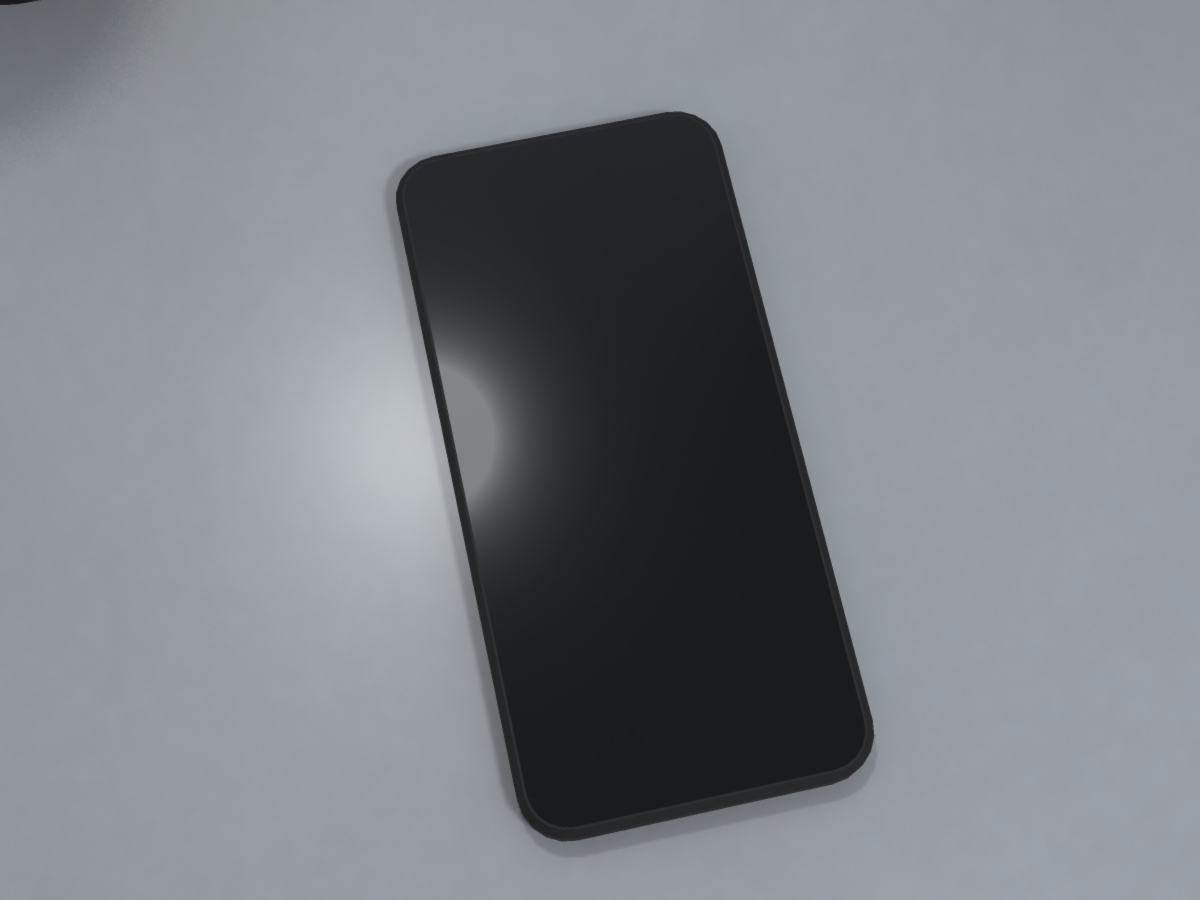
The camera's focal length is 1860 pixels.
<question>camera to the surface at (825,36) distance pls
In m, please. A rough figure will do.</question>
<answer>roughly 0.41 meters</answer>
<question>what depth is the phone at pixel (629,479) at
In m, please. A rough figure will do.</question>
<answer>roughly 0.37 meters</answer>
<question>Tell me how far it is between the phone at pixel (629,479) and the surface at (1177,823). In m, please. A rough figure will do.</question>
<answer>roughly 0.13 meters</answer>
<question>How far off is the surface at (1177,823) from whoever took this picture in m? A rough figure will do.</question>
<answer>roughly 0.36 meters</answer>
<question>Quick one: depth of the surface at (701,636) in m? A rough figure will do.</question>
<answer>roughly 0.36 meters</answer>
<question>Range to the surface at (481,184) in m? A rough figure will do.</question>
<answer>roughly 0.39 meters</answer>
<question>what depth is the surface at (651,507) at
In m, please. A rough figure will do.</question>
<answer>roughly 0.37 meters</answer>
